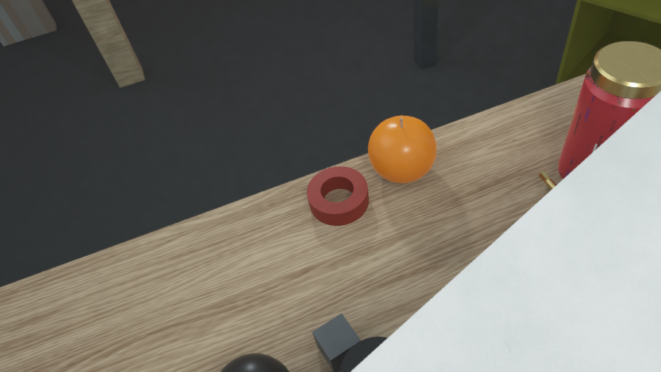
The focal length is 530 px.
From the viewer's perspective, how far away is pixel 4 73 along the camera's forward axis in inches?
95.84

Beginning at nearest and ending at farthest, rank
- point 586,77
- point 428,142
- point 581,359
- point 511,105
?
point 581,359
point 586,77
point 428,142
point 511,105

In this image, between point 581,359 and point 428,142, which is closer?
point 581,359

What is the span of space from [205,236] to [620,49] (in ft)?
1.292

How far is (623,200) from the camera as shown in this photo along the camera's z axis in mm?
231

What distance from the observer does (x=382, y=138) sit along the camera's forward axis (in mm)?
487

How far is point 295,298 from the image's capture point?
455 millimetres

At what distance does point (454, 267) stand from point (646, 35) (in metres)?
1.478

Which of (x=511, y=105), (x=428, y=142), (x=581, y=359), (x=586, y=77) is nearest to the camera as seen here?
(x=581, y=359)

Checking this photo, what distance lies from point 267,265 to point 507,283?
29.9cm

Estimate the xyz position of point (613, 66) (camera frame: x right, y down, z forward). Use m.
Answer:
(0.215, -0.091, 0.399)

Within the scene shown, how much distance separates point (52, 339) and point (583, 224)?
0.438 m

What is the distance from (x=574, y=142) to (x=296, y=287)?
0.273 m

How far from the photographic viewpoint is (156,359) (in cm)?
43.4

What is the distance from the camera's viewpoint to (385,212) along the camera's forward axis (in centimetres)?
50.2

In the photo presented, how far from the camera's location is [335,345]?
0.395 m

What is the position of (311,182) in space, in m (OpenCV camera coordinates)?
(-0.018, -0.003, 0.512)

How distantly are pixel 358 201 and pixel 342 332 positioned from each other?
0.133 meters

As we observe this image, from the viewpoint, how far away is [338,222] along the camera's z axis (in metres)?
0.494

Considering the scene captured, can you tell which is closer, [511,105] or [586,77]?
[586,77]

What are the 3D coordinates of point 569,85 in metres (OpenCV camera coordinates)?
(0.264, -0.111, 0.581)

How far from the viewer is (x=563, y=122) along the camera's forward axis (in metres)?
0.547
